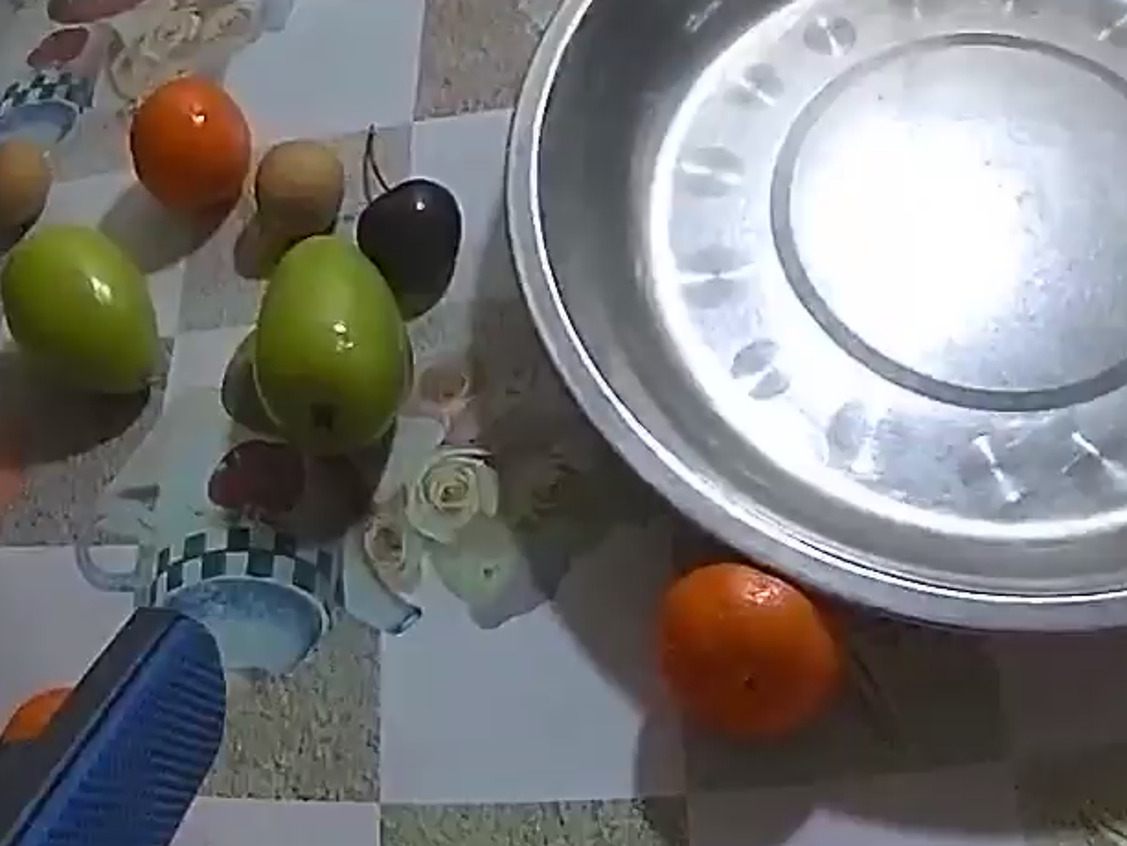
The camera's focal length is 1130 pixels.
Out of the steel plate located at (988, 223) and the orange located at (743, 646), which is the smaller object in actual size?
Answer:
The orange
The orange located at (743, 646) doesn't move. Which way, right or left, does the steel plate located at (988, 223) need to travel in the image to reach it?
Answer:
Left
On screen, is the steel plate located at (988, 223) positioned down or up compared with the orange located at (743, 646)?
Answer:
Up
